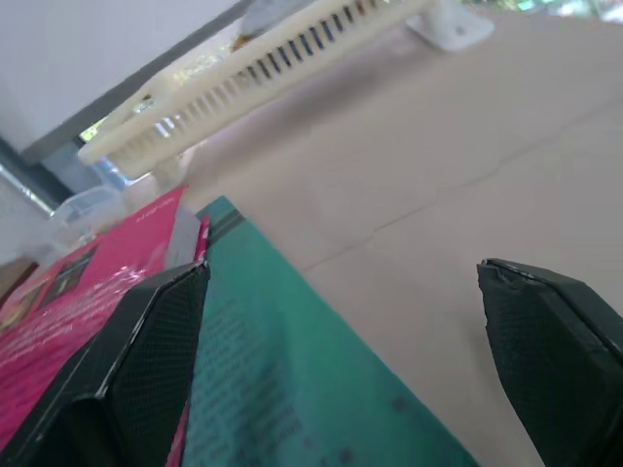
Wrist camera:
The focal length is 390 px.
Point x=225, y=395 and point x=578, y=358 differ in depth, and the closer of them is point x=578, y=358.
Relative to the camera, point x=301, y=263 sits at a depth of 7.2 inches.
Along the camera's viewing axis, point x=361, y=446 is 3.7 inches out.
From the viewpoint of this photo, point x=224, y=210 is 9.7 inches away.
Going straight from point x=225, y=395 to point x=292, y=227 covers 4.2 inches.
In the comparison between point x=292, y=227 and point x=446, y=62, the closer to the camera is point x=292, y=227.
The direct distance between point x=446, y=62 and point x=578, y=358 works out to 11.2 inches.
